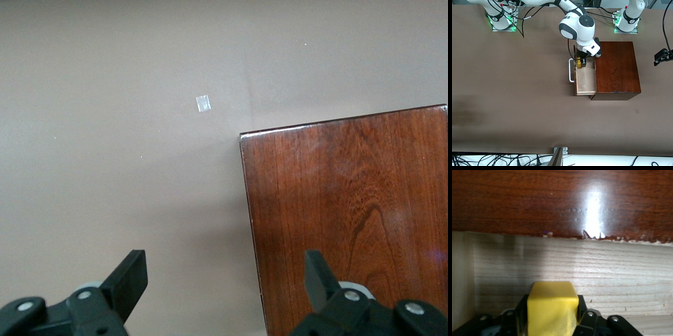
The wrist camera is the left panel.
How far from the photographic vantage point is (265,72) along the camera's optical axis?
53.3 cm

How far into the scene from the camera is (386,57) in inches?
20.58

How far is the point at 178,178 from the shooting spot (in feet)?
1.829

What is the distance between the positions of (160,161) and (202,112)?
0.131 metres

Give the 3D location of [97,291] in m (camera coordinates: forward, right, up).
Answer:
(0.113, -0.054, -0.051)

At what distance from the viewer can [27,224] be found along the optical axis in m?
0.575

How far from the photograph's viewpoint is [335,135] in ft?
1.100

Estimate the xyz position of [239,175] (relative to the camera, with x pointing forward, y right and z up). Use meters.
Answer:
(0.554, 0.028, -0.009)

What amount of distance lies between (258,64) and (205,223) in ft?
1.107

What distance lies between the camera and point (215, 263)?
573 mm

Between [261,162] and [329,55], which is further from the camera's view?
[329,55]

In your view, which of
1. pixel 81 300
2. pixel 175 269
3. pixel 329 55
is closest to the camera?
pixel 81 300

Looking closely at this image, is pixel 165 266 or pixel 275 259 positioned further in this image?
pixel 165 266

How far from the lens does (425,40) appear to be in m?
0.518

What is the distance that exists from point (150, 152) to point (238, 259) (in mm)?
291

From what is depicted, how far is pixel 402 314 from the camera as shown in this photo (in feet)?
0.302

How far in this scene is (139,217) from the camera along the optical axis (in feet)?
1.861

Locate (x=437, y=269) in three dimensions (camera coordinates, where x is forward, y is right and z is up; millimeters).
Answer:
(350, 275, -128)

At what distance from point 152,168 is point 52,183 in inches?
8.45

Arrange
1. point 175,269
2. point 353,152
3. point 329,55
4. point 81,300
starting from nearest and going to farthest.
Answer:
point 81,300
point 353,152
point 329,55
point 175,269

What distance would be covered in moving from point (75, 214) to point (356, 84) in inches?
24.89

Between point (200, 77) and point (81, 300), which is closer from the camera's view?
point (81, 300)

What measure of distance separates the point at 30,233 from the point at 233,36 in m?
0.589
